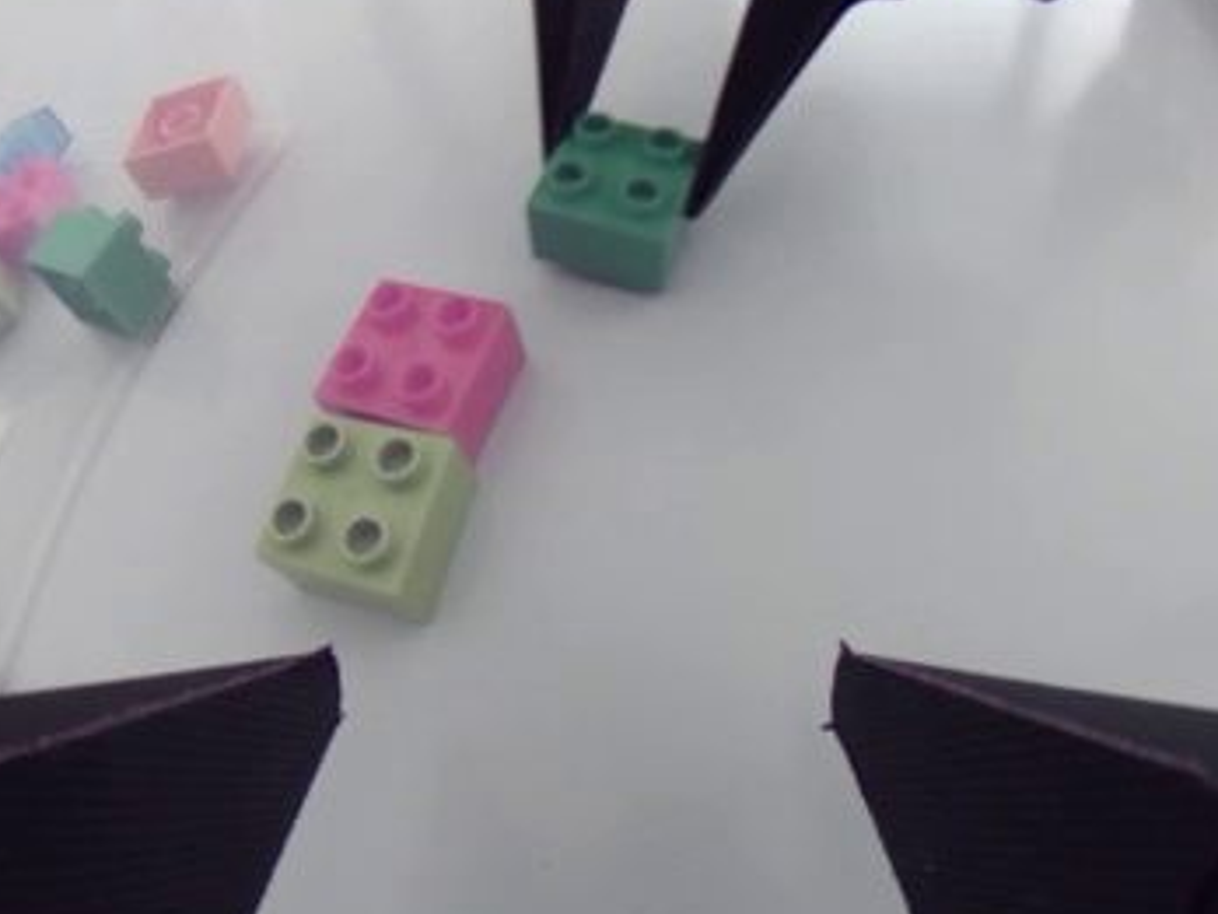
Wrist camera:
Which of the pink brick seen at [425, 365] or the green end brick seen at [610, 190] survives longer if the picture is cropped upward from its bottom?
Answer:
the green end brick
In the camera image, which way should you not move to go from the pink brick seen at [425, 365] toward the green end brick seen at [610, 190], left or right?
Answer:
left
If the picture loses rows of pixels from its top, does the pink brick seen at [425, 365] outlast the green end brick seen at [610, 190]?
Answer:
yes
